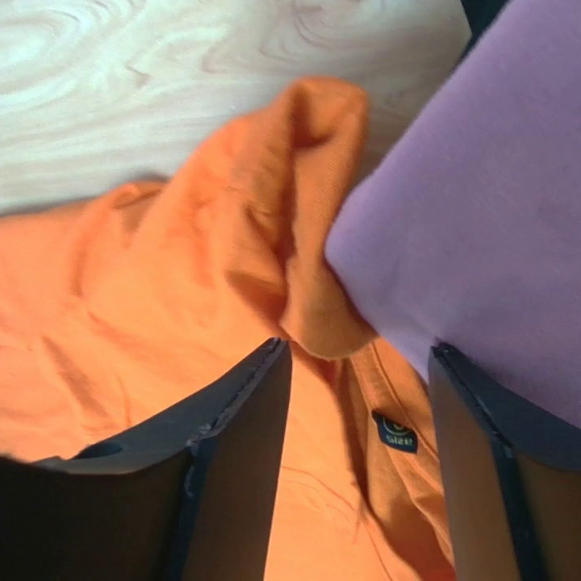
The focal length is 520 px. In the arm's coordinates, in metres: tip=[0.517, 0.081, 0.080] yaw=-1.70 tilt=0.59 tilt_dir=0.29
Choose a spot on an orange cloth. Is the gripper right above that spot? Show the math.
Orange cloth: at (47, 321)
Where the gripper would land: (363, 336)
Gap right in the picture ≈ -0.175 m
Gap up in the picture ≈ -0.033 m (measured parallel to the ground, though from here the point appears above the landing spot)
Picture right, in the arm's axes = (cos(yaw), sin(yaw)) = (cos(-1.70), sin(-1.70)) = (-0.129, -0.992)
Picture up, in the arm's axes = (-sin(yaw), cos(yaw)) = (0.992, -0.129)
Move = gap right · picture right + gap up · picture up = -0.175 · (-0.129, -0.992) + (-0.033) · (0.992, -0.129) = (-0.010, 0.178) m
New position = tip + move = (0.517, 0.081) + (-0.010, 0.178) = (0.507, 0.259) m
Distance to move = √((-0.010)² + 0.178²) = 0.178 m
Lined up (within 0.02 m)? 0.178 ≥ 0.02, so no
